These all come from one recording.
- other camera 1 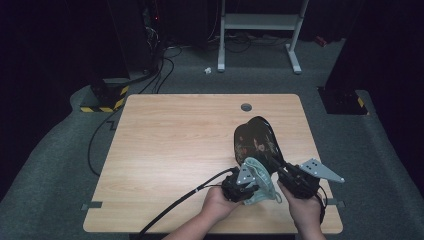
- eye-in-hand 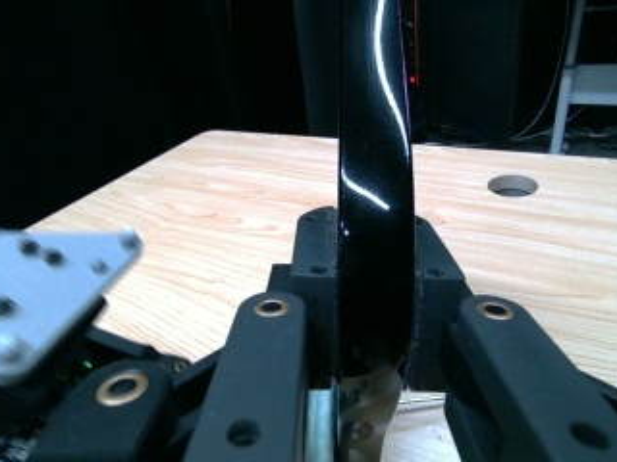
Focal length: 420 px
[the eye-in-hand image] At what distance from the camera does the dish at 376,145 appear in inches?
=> 3.1
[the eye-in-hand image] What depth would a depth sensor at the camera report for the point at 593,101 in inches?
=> 62.3
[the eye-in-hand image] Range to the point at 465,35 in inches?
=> 57.8
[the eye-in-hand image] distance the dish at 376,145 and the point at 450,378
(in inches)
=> 1.8
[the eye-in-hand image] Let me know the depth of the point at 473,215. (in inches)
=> 15.9
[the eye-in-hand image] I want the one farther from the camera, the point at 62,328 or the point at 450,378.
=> point at 62,328
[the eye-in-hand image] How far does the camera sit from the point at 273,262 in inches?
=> 15.8
